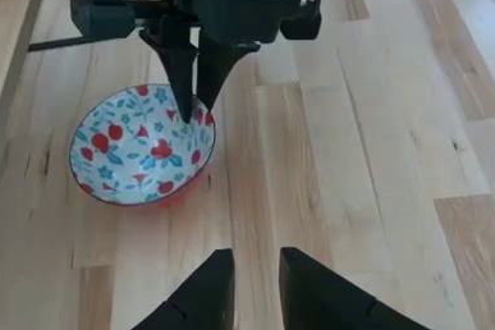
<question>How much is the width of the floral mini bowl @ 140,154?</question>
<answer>12.1 cm</answer>
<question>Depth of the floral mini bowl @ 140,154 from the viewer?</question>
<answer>38.3 cm</answer>
